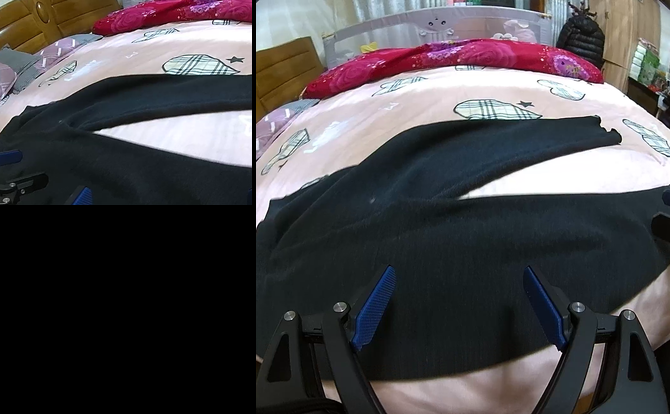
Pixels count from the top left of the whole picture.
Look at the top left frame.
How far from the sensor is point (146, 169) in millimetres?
193

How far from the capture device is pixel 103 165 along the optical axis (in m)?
0.216

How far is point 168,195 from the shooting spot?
157 mm

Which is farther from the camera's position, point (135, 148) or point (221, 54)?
point (221, 54)

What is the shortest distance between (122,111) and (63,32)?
1312 mm

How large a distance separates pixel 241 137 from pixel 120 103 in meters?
0.214

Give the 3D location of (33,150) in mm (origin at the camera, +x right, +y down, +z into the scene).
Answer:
(-177, 78, 308)

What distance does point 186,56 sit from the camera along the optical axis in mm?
483

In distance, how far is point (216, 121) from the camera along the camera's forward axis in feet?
0.759

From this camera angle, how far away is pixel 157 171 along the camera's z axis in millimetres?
185

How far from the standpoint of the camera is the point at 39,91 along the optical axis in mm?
658

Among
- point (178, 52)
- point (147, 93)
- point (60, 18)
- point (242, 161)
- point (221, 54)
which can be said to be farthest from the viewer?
point (60, 18)

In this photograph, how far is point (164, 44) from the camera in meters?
0.624

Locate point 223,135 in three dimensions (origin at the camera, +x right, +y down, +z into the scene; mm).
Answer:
(120, 39, 205)

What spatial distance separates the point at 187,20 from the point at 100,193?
944 millimetres

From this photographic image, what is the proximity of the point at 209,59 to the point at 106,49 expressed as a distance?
0.515 meters

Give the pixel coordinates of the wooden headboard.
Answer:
[20,19]
